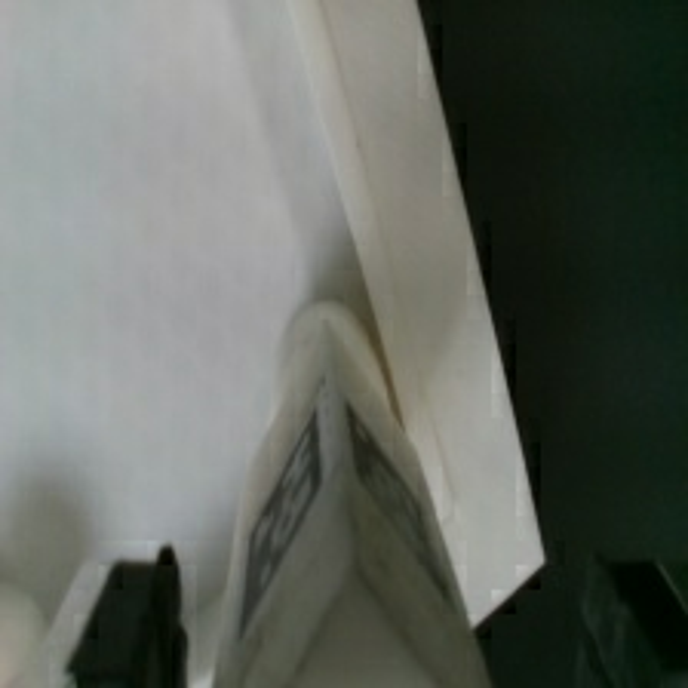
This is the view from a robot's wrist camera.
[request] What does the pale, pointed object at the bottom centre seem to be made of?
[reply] It seems to be made of plastic.
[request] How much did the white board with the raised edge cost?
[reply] Can't tell from the photo.
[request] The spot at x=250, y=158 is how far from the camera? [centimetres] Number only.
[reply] 13.9
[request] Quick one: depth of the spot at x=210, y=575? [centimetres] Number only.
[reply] 15.4
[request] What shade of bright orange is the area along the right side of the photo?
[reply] It isn't orange; it's very dark, nearly black.
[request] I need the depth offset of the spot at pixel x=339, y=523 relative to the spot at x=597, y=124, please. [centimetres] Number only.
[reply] -8.6
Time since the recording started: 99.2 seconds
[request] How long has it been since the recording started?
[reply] 99.2 seconds
